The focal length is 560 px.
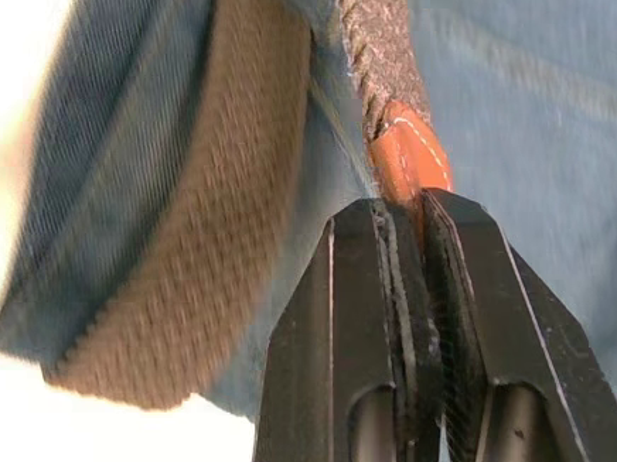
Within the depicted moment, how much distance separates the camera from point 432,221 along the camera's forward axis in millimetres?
80

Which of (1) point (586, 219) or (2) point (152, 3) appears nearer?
(2) point (152, 3)

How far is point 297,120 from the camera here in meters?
0.16

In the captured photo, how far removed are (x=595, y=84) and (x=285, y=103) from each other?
0.451ft

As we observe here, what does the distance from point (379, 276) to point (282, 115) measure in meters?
0.10

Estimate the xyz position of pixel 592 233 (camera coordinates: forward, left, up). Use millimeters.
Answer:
(212, -113, -1)

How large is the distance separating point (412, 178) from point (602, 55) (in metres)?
0.17

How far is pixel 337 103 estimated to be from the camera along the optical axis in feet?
0.56

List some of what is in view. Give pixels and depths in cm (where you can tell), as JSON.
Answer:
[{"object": "faded blue denim shorts", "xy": [590, 62], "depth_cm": 21.1}, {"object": "long dark brown braided belt", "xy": [370, 6]}]

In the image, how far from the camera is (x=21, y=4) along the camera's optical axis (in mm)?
173

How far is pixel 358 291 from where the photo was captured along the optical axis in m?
0.07

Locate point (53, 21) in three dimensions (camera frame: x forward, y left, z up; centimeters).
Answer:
(17.4, 7.9, 6.5)

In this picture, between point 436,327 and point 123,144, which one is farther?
point 123,144

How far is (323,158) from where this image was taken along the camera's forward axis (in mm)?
168

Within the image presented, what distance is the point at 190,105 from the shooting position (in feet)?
0.51

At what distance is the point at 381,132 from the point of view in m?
0.09

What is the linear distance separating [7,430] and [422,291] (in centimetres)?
15.1

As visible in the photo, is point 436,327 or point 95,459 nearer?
point 436,327
